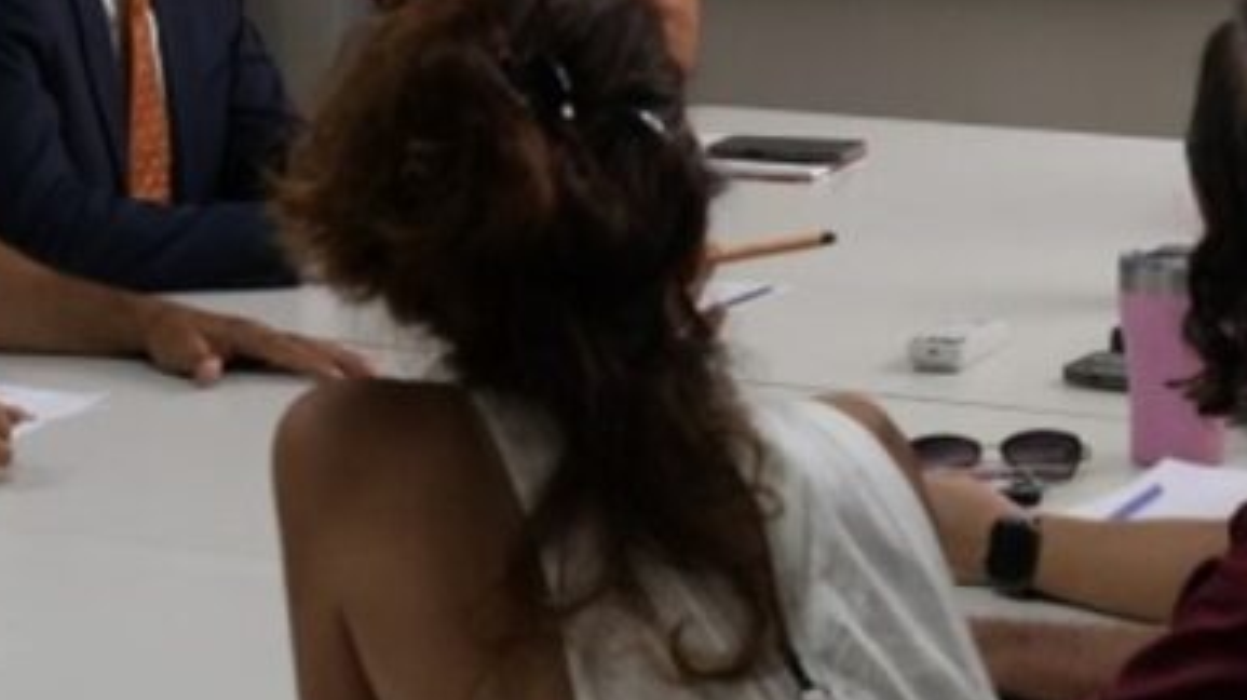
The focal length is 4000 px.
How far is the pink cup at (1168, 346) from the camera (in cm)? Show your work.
Opposite edges: (1160, 246), (1181, 462)
Actual span ≈ 17.2 cm
Span in pixels = √((1181 − 1160)² + (462 − 246)²) = 217 px
Depth = focal length × actual span ÷ span in pixels = 4000 × 17.2 ÷ 217 = 317.1 cm
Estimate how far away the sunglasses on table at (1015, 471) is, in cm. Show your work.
Opposite edges: (912, 457), (1086, 451)
Actual span ≈ 13.8 cm
Span in pixels = √((1086 − 912)² + (457 − 451)²) = 174 px
Depth = focal length × actual span ÷ span in pixels = 4000 × 13.8 ÷ 174 = 317.2 cm
